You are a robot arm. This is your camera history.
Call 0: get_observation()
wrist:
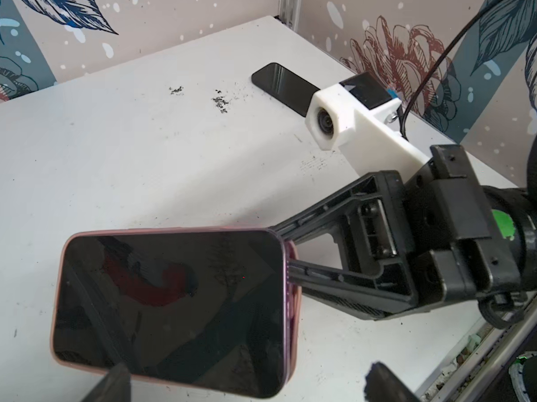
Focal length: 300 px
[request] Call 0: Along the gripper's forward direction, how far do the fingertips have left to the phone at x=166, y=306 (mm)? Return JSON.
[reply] {"answer_mm": 54}
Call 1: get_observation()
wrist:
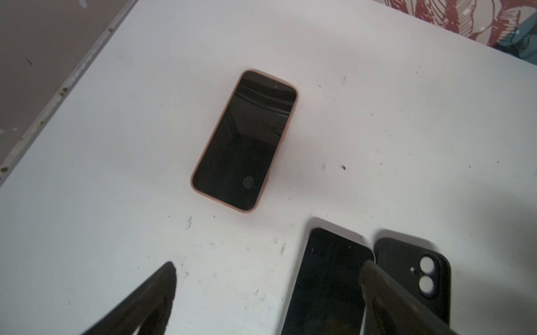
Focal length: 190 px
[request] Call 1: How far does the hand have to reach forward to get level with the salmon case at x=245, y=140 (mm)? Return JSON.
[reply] {"answer_mm": 137}
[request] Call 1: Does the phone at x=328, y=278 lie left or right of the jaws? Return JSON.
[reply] {"answer": "right"}
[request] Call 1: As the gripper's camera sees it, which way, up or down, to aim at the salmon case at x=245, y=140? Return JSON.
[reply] {"answer": "up"}
